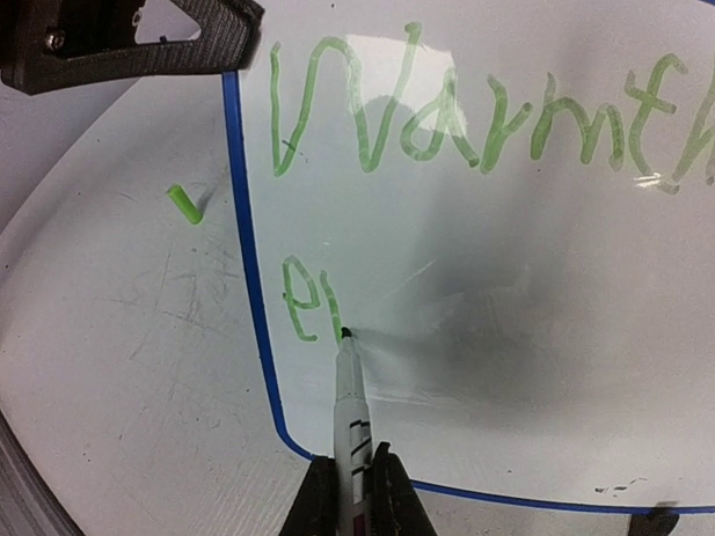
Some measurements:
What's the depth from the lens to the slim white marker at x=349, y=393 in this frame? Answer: 10.8 centimetres, roughly.
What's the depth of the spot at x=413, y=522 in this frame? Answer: 6.2 centimetres, roughly.
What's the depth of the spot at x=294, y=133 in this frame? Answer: 11.0 centimetres, roughly.
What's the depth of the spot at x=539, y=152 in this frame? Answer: 9.3 centimetres, roughly.
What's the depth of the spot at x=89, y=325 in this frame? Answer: 28.2 centimetres, roughly.
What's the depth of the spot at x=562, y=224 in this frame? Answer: 10.0 centimetres, roughly.
